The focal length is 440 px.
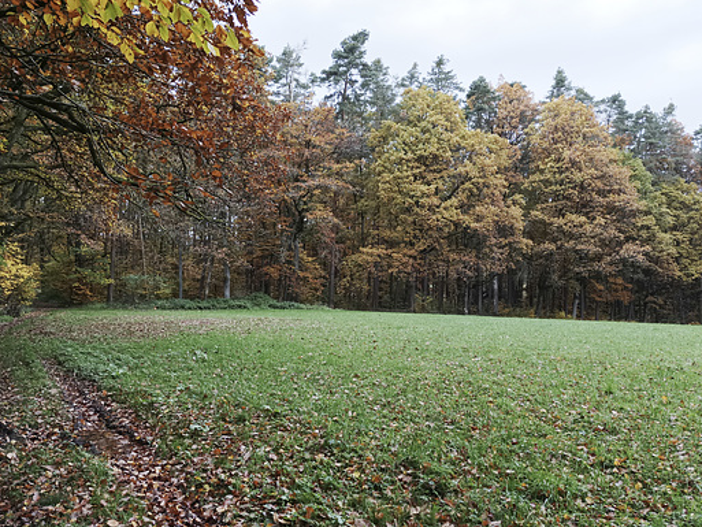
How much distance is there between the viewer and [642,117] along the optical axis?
42255mm

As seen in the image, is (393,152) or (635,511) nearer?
(635,511)

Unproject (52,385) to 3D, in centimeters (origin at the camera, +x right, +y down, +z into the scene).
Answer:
(-570, 232, 827)

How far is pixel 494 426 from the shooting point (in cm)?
608

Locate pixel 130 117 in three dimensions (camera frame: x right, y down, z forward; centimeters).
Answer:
(-288, -192, 556)

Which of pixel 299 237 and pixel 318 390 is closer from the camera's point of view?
pixel 318 390

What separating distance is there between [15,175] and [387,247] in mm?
24150

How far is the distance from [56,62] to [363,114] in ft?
108

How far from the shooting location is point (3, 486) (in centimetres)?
453

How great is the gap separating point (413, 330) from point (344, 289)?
22093 millimetres

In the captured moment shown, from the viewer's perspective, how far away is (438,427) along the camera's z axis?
239 inches

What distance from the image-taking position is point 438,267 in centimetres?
3036

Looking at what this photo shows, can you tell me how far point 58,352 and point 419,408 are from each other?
9.47 m

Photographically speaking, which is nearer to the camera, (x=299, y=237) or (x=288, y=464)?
(x=288, y=464)

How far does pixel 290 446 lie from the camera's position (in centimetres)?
559

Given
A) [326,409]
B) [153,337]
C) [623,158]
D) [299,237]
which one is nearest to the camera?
[326,409]

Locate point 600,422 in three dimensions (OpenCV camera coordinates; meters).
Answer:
(3.43, 2.18, 6.20)

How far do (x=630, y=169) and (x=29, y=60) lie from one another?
3968 centimetres

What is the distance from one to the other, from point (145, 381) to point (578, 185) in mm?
31018

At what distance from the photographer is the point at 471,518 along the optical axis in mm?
4137

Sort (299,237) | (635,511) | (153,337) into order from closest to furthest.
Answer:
(635,511) → (153,337) → (299,237)

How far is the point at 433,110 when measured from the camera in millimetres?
30352

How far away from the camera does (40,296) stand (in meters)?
29.8
